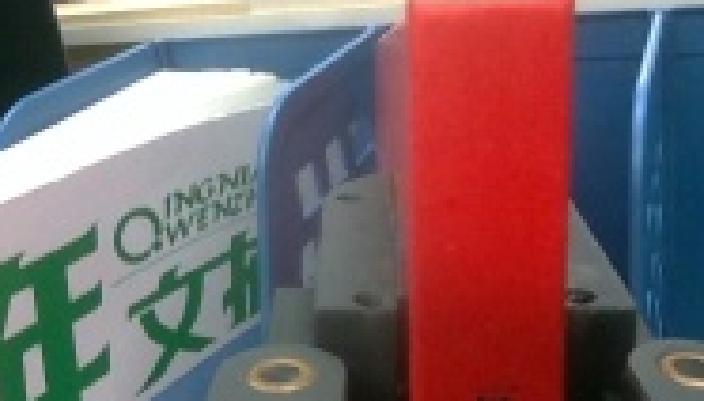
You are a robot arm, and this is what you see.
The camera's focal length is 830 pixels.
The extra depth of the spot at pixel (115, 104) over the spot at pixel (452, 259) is 18.3 cm.
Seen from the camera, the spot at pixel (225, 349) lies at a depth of 25.5 cm.
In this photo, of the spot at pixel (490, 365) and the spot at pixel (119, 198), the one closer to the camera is the spot at pixel (490, 365).
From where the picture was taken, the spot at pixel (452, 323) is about 7.1 cm away.
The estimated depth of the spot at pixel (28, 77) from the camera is 140.7 cm.
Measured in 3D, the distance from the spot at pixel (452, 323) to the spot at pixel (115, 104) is 20.3 cm.
